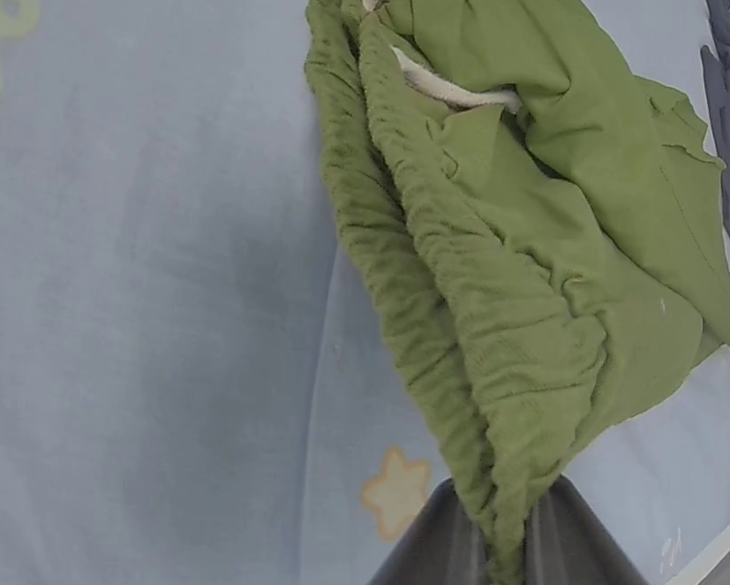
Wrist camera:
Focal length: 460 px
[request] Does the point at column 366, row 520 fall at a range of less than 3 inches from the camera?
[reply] no
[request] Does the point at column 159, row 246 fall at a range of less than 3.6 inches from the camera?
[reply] no
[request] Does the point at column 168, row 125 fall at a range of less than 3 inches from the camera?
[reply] no
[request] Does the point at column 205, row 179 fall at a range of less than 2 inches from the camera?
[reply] no
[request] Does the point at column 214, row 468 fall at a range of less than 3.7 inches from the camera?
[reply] no
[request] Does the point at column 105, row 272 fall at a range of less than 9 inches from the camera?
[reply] yes
